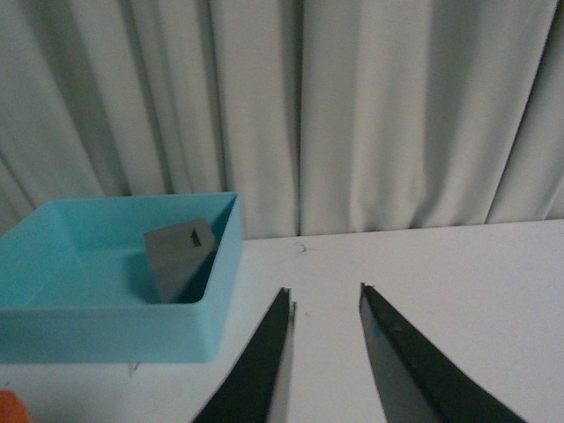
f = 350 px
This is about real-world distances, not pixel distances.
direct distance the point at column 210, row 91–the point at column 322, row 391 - 39.3 centimeters.
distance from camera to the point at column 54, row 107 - 47.8 centimeters.
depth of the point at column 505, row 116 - 47.8 centimeters.
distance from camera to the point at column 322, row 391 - 37.0 centimeters.
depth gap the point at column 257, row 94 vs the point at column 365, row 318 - 37.4 centimeters.
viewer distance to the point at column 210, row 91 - 46.9 centimeters.
